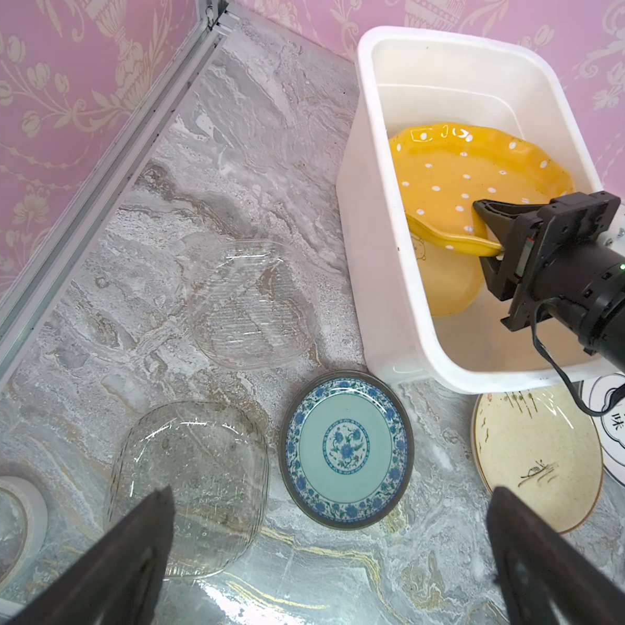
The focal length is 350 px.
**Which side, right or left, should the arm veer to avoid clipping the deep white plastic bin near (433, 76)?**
left

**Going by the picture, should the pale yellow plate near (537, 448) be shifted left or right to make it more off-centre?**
right

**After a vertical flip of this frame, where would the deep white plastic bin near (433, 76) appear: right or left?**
right

